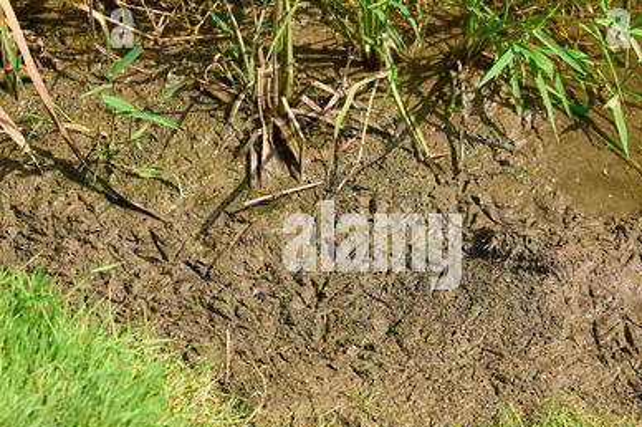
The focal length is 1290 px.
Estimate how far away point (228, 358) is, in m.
3.422
